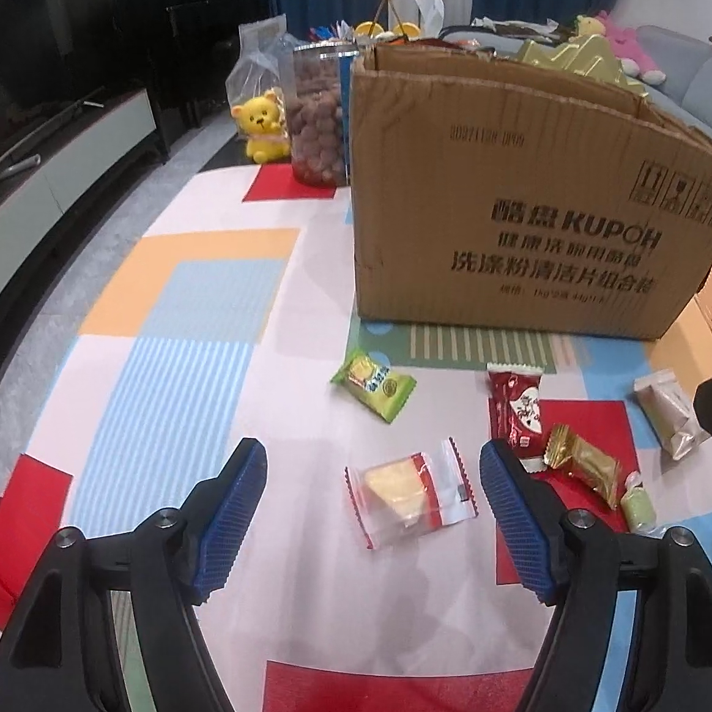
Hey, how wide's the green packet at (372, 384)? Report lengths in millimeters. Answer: It's about 23 mm across.
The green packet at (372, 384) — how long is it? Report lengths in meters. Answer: Around 0.04 m, longest side.
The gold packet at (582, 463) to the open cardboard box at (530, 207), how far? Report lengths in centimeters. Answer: They're about 13 cm apart.
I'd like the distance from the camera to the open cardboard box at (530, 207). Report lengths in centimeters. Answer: The open cardboard box at (530, 207) sits about 16 cm away.
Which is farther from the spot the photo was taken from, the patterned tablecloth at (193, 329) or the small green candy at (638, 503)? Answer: The patterned tablecloth is more distant.
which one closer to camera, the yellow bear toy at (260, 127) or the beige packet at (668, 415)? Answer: The beige packet is nearer the lens.
